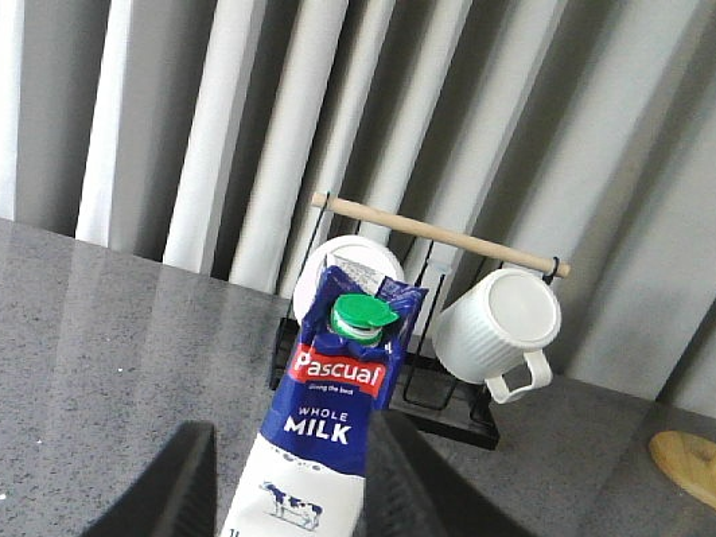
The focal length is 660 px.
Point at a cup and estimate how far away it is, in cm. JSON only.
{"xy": [498, 329], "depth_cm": 55.7}
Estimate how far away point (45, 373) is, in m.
0.547
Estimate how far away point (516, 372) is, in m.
0.604
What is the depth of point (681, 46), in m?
0.660
